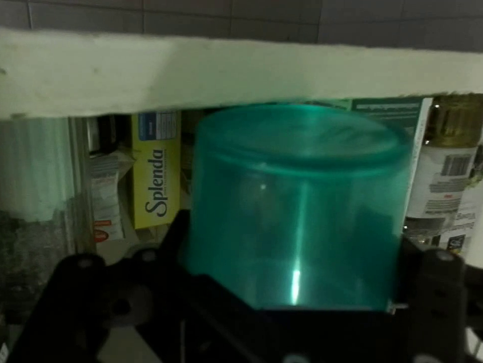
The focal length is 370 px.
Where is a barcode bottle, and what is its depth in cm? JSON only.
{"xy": [457, 111], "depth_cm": 25.0}
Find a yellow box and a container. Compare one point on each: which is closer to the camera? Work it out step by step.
Yellow box: pixel (155, 188), depth ≈ 35.5 cm
Container: pixel (300, 182), depth ≈ 10.9 cm
Comparison: 10.9 < 35.5
Closer to the camera: container
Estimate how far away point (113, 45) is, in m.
0.101
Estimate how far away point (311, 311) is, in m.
0.094
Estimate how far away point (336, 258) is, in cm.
11.7
